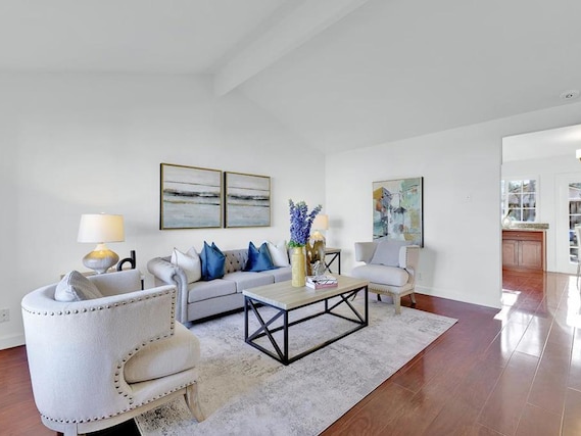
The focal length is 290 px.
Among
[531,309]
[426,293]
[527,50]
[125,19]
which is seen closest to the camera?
[125,19]

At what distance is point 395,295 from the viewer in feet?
11.7

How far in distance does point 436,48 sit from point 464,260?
2.82 metres

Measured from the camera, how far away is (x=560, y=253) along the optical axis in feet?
19.8

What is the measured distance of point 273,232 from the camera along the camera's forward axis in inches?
195

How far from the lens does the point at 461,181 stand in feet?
13.9

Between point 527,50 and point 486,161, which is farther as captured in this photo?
point 486,161

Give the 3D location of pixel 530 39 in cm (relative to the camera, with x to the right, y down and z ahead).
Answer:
(221, -165, 274)

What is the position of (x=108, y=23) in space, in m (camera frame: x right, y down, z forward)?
(-1.50, -1.59, 2.33)

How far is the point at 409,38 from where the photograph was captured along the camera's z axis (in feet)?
9.76

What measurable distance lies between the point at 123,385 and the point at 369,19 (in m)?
3.53

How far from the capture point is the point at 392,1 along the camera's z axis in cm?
264

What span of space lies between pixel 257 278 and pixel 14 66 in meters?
3.19

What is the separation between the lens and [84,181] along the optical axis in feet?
10.0

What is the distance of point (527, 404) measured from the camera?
1.90 m

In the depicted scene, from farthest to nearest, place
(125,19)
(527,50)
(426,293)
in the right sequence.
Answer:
(426,293)
(527,50)
(125,19)

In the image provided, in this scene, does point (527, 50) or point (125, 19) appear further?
point (527, 50)

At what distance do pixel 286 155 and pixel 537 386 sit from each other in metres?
4.29

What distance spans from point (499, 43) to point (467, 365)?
296cm

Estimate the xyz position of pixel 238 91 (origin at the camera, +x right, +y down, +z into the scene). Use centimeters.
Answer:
(-82, -198, 449)

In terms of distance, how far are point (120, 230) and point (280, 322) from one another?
193 centimetres

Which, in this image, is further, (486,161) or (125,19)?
(486,161)

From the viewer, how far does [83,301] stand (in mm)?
1411
